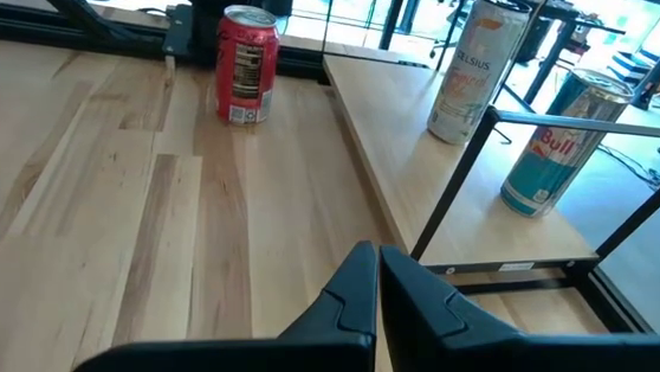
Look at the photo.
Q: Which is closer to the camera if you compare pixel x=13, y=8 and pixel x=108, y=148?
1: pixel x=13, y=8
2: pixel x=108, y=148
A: 2
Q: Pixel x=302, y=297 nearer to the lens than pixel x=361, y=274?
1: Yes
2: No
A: 2
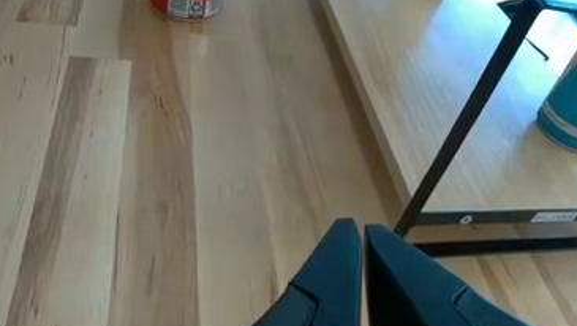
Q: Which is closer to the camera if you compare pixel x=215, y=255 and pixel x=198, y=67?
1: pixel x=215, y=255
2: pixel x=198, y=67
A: 1
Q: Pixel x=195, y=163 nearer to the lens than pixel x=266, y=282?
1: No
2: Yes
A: 1
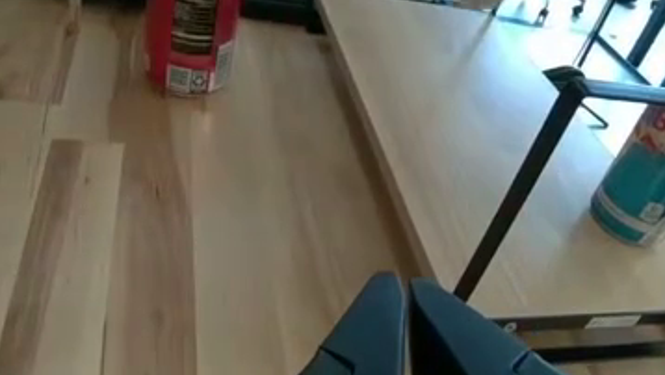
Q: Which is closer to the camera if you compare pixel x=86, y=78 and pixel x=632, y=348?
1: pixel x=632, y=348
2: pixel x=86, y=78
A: 1
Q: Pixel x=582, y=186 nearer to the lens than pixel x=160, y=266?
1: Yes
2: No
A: 2
